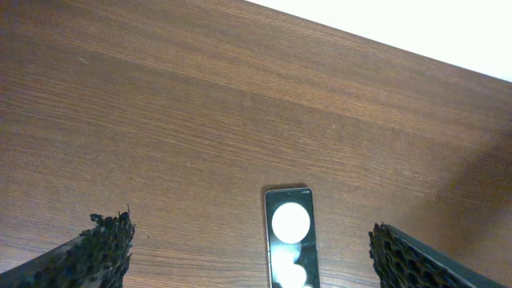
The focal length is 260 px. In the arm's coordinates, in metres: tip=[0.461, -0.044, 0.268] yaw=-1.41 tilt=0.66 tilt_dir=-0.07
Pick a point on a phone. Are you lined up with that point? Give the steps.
Phone: at (289, 202)
Spot straight below the gripper: (219, 203)
Offset right in the image ≈ 0.098 m
Offset up in the image ≈ 0.001 m
Image right, in the arm's axes = (cos(yaw), sin(yaw)) = (cos(-1.41), sin(-1.41)) = (0.160, -0.987)
Image up, in the arm's axes = (-sin(yaw), cos(yaw)) = (0.987, 0.160)
Move = offset right × image right + offset up × image up = 0.098 × (0.160, -0.987) + 0.001 × (0.987, 0.160) = (0.017, -0.097) m
Goal = tip + move = (0.461, -0.044) + (0.017, -0.097) = (0.478, -0.141) m
Length of the move = √(0.017² + (-0.097)²) = 0.098 m
Lined up (within 0.02 m)? 0.098 ≥ 0.02, so no
